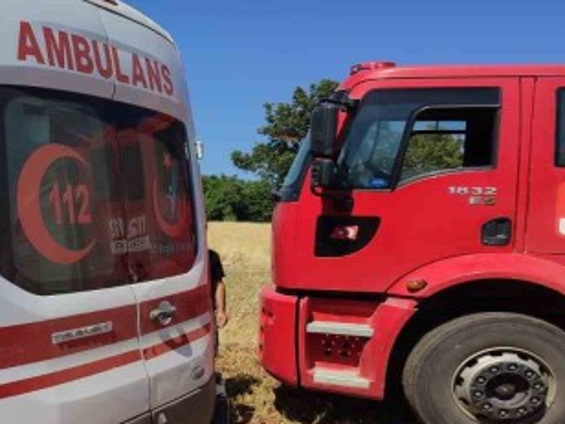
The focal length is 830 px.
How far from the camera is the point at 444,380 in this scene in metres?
5.47

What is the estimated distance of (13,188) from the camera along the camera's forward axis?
9.10 feet

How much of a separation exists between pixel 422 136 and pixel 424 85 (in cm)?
33

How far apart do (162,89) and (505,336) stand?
113 inches

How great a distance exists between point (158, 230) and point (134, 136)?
0.44m

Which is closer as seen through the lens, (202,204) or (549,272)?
(202,204)

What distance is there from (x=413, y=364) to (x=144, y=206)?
2619 mm

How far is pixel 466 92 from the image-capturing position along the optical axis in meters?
5.59

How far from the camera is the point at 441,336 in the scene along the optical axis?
548 centimetres

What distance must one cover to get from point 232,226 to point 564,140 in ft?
120

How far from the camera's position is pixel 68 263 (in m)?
3.01

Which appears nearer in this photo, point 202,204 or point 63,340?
point 63,340

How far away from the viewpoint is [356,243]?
554 cm

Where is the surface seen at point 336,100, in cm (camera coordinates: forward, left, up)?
(553, -33, 73)

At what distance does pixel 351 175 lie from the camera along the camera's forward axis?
18.2 ft

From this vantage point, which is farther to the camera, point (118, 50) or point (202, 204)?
point (202, 204)

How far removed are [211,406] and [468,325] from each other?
2.09 metres

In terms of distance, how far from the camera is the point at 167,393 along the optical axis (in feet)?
11.7

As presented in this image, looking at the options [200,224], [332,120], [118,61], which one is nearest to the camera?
[118,61]

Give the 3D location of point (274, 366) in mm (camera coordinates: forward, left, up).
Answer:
(5733, 67, -1062)

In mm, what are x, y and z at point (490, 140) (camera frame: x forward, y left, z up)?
(5546, -1294, 451)

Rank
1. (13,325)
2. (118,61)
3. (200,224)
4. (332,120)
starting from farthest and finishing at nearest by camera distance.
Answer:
1. (332,120)
2. (200,224)
3. (118,61)
4. (13,325)

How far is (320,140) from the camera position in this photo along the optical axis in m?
5.33
